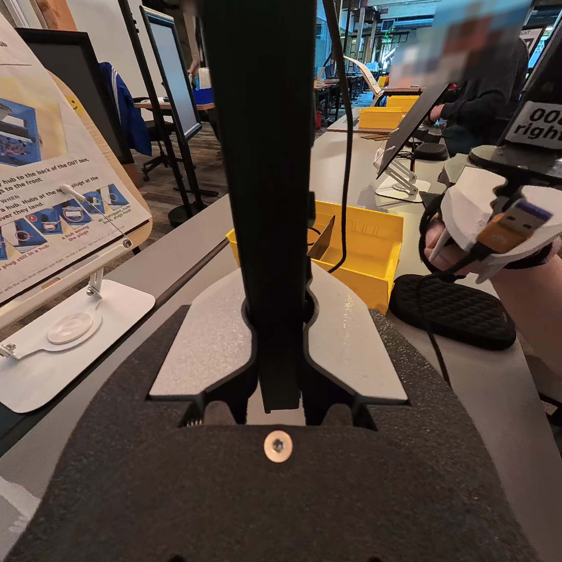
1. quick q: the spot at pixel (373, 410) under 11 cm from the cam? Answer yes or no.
Yes
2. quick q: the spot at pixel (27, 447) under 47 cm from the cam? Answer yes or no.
Yes
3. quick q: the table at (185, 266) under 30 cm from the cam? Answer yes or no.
No
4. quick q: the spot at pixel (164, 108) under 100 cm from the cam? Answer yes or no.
No
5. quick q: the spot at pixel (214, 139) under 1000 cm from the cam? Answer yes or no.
Yes
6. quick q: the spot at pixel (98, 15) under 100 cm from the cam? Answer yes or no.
No
